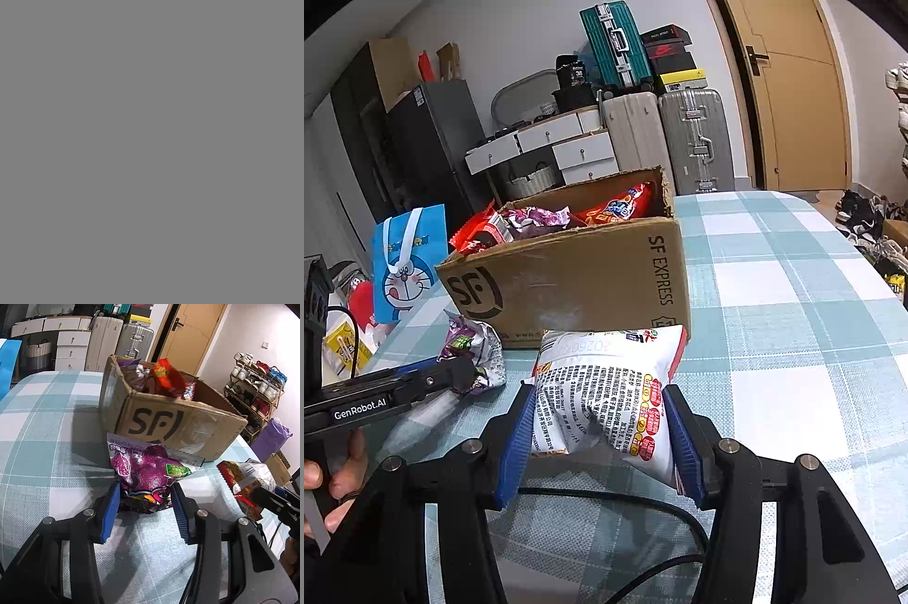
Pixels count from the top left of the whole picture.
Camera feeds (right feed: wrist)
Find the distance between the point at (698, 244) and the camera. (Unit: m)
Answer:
0.374
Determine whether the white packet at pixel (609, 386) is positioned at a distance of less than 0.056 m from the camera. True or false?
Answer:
false
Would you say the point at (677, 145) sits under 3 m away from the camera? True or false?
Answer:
true
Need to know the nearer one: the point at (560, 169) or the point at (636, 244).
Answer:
point at (636, 244)
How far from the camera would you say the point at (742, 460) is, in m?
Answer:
0.063
